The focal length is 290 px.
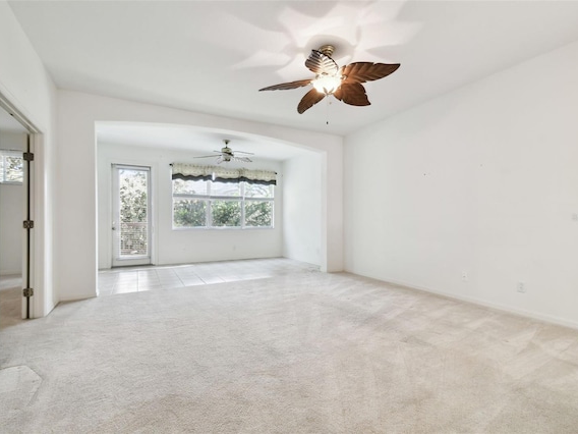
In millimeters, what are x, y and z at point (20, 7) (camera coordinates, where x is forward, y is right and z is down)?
(2234, -2131, -1659)

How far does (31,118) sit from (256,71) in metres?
2.30

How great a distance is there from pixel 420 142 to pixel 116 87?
13.8 ft

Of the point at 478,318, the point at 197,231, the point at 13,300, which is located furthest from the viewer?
the point at 197,231

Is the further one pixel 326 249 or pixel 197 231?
pixel 197 231

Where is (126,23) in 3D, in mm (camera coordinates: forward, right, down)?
(2450, -1404, -1663)

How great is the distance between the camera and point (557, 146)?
2.95 meters

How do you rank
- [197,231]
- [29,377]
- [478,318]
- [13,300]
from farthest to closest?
[197,231] > [13,300] > [478,318] > [29,377]

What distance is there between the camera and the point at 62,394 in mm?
1710

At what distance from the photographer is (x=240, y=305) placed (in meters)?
3.53

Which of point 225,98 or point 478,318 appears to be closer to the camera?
point 478,318

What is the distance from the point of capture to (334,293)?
13.3 feet

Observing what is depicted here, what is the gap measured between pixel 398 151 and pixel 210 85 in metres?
3.00

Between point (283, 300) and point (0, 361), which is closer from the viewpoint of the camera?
point (0, 361)

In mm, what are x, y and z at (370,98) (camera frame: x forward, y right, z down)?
(4012, 1129, -1642)

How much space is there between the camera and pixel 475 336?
8.57 ft

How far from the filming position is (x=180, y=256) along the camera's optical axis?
6817 millimetres

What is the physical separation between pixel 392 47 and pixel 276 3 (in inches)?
48.8

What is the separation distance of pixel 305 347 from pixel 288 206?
5718 millimetres

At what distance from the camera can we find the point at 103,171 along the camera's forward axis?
608cm

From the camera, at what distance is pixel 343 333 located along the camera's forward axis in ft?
8.73

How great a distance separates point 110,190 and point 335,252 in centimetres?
498

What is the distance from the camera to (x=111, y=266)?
6140 millimetres
